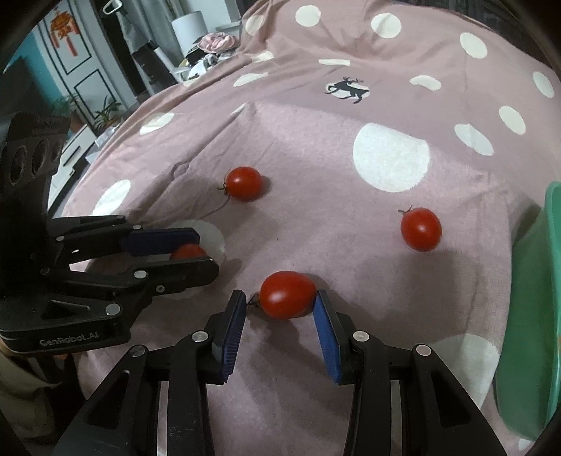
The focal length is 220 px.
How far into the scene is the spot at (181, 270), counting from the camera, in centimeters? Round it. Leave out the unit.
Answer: 11
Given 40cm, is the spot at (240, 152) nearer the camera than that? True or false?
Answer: true
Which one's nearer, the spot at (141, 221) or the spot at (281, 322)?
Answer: spot at (281, 322)
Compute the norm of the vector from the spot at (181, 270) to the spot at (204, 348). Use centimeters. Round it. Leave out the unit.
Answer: 5
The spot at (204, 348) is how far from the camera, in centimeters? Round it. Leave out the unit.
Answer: 7
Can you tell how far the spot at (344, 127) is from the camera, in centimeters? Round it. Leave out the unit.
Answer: 17
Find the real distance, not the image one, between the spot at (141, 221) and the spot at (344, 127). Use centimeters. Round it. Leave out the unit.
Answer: 20
